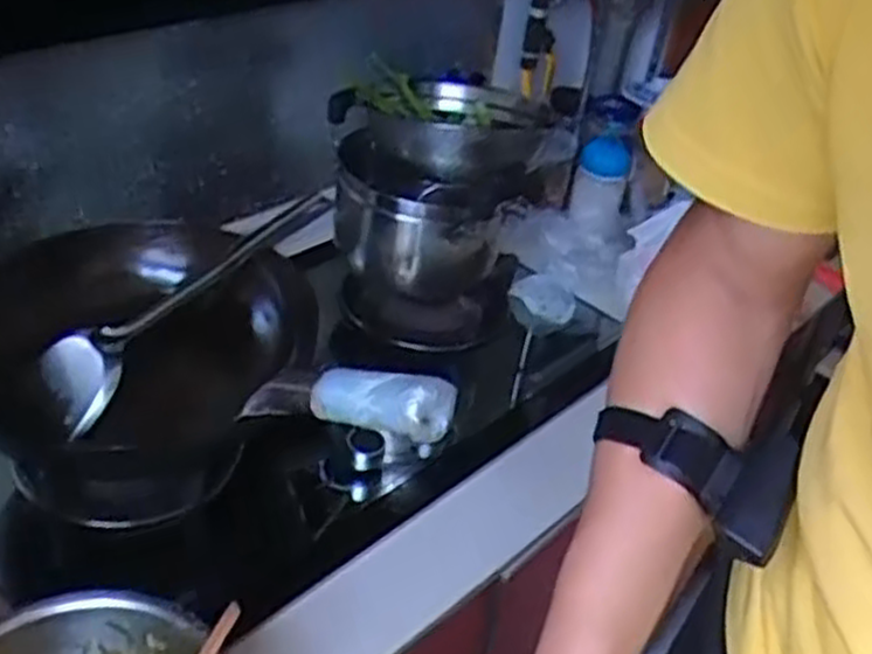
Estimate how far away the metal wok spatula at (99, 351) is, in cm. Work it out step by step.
Endpoints: (66, 431), (330, 186)
Real size ≈ 34.4 cm
Apparent size = sqrt((330 - 66)^2 + (431 - 186)^2) = 360 px
Focal length ≈ 900 px
Distance = focal length * real size / apparent size = 900 * 34.4 / 360 = 86.0 cm
